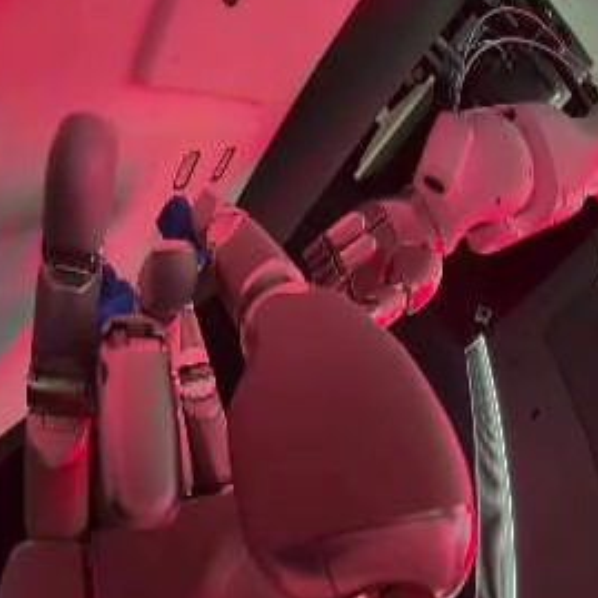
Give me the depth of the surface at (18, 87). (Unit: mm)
It's roughly 54 mm from the lens.

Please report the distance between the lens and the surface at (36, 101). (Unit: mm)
I'd say 62 mm.

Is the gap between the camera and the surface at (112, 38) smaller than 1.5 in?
no

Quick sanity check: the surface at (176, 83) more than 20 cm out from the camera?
no

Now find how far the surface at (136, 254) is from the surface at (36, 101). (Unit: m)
That's roughly 0.12 m.

